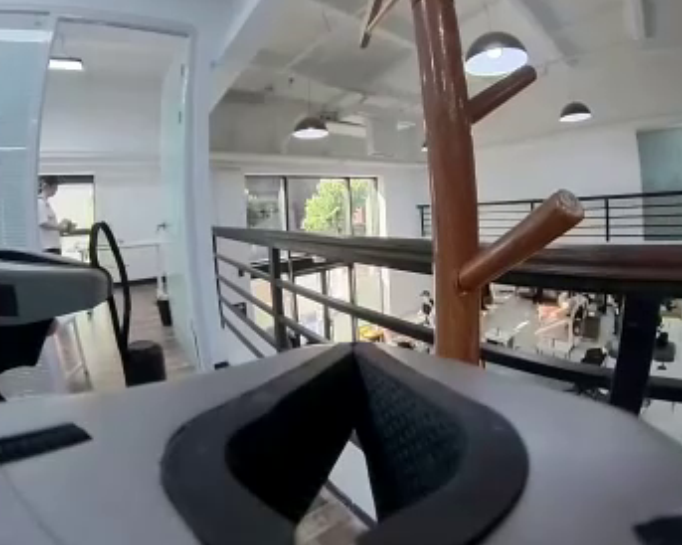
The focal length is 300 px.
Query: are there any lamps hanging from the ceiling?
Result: yes, a few dome-shaped lamps hang from the ceiling.
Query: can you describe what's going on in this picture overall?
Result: it's a view from an upper level of a bright, white-walled building, looking past a dark railing to a lower area with desks. a brown wooden post with short angled branches stands in front, and part of a grey and black device fills the bottom of the frame. on the left, a doorway opens to another room where someone is standing.
Query: Give the depth of the surface at column 430, row 28 relative to the camera. In cm, please.
Result: 15.7 cm.
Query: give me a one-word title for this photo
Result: overlook
